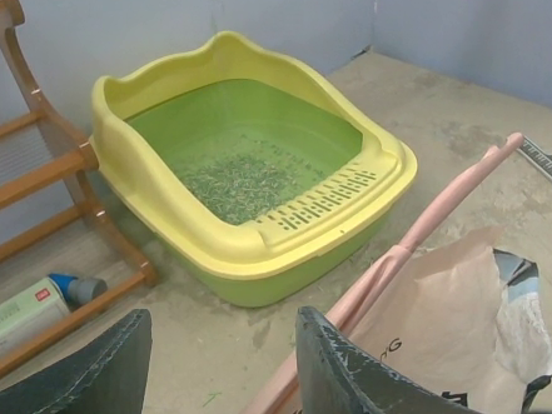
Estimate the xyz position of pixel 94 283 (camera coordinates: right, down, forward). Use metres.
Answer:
(-0.192, 0.081, 0.500)

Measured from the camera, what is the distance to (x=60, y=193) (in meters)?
0.631

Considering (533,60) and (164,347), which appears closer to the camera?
(164,347)

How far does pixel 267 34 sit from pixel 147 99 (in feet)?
0.801

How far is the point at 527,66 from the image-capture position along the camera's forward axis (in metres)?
0.768

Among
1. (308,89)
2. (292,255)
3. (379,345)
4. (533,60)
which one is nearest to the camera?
(379,345)

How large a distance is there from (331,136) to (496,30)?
0.352m

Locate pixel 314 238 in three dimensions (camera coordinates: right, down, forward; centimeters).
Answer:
(3.5, 2.9, 44.8)

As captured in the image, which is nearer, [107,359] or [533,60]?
[107,359]

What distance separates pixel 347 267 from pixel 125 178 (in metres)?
0.260

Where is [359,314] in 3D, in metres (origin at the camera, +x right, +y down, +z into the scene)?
(0.030, 0.039, 0.174)

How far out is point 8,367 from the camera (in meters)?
0.444

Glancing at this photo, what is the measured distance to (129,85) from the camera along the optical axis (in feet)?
1.998

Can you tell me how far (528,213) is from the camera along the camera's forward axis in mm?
580

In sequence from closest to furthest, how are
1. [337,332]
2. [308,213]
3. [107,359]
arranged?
[107,359] → [337,332] → [308,213]

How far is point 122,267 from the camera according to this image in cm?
56.1

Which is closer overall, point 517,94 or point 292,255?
point 292,255

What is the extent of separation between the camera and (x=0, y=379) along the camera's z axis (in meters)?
0.454

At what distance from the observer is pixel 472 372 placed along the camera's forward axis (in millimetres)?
216

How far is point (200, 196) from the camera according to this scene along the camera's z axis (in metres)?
0.636

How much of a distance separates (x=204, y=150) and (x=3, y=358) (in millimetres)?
392

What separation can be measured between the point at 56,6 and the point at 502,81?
664 millimetres
